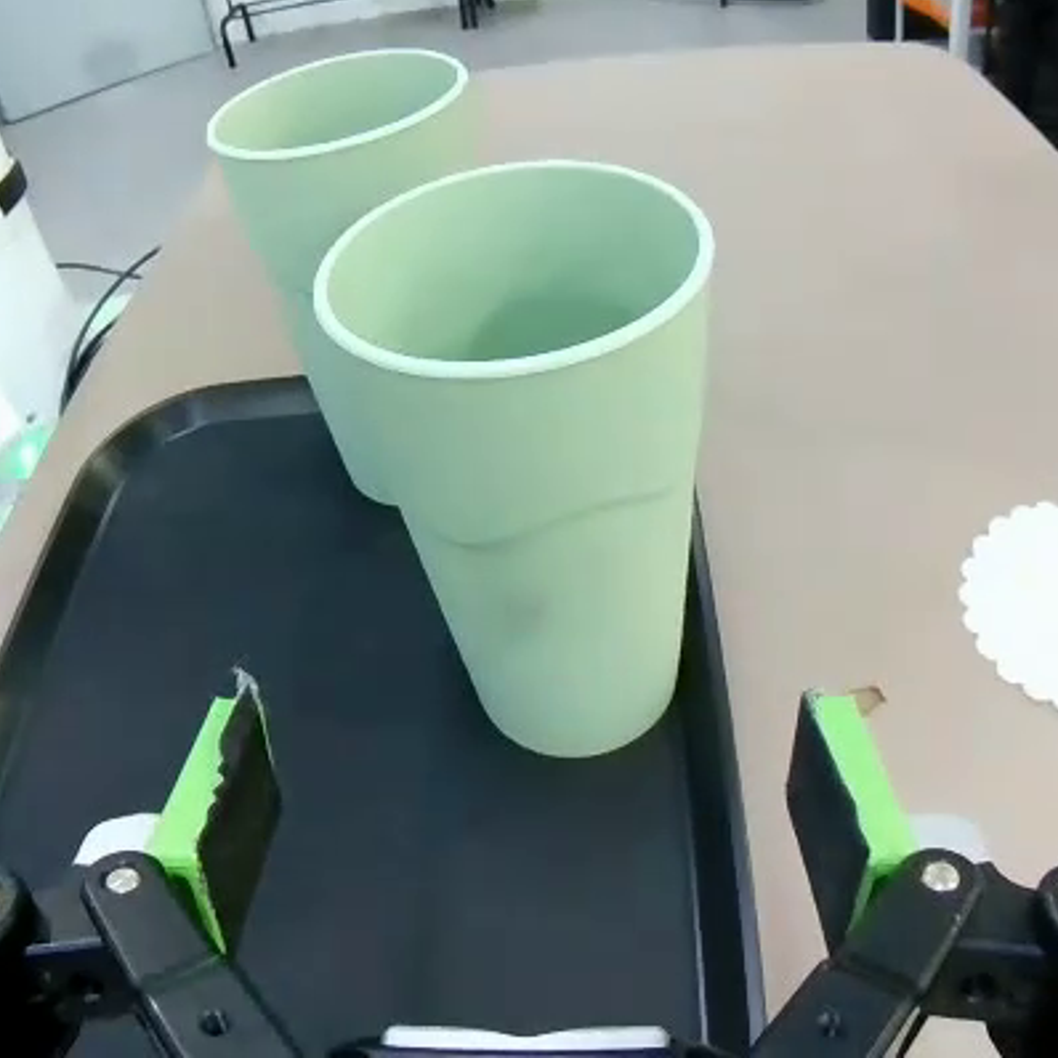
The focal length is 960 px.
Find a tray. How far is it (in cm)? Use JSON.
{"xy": [455, 878], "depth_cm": 26.0}
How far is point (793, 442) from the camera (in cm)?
37.8
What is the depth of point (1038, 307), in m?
0.422
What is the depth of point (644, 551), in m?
0.223
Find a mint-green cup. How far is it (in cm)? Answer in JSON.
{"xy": [514, 312], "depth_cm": 25.2}
